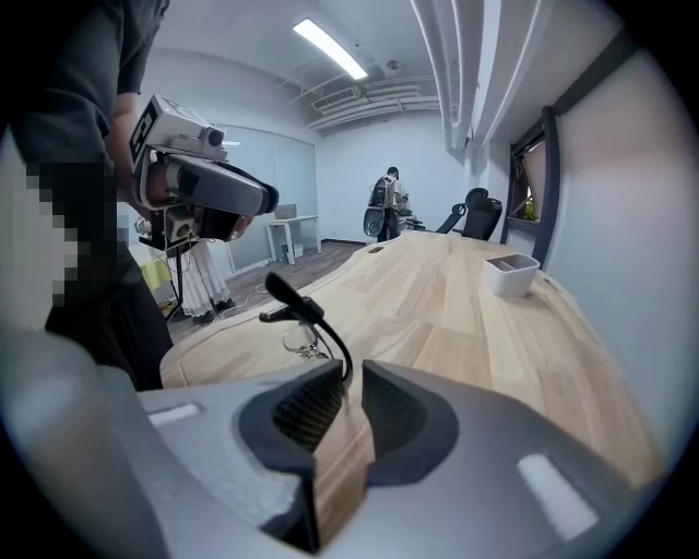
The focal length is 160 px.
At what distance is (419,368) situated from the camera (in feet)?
0.57

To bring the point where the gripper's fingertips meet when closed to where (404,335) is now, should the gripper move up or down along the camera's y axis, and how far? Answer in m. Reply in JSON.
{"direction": "down", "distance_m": 0.035}

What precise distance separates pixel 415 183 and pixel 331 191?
1.86m

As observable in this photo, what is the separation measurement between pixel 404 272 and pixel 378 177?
3259mm

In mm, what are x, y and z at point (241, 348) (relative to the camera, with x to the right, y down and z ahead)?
(-161, 108, 207)

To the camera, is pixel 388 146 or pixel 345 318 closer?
pixel 345 318

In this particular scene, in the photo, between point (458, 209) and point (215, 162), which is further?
point (458, 209)

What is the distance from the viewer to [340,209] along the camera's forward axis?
142.42 inches

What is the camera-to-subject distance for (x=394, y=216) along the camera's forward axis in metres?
2.78

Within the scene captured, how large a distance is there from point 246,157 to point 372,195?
2216 mm

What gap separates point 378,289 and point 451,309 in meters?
0.16

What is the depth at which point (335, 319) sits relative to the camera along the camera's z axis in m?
0.27

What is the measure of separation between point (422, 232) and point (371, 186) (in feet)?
8.23

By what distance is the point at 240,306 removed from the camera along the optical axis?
1612 mm

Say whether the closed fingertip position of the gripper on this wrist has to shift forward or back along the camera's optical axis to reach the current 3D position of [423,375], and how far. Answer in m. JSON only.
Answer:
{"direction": "back", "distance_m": 0.029}

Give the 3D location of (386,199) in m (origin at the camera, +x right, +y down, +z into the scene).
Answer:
(0.625, -1.345, 2.675)

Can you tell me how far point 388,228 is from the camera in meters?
2.91

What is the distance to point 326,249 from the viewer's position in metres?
3.67

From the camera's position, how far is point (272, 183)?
2586mm

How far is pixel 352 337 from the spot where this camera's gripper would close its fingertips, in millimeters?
131

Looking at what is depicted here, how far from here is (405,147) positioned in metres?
2.54

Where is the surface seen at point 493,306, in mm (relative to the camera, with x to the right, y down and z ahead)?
(294, 62, 272)

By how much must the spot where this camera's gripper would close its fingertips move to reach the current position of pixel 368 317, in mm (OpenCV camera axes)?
(38, 17, 168)

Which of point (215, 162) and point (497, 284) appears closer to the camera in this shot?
point (215, 162)

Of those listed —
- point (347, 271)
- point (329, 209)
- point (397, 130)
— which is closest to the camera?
point (347, 271)

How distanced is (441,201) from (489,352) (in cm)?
320.2

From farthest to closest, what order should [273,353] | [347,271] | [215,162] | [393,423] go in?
1. [347,271]
2. [273,353]
3. [215,162]
4. [393,423]
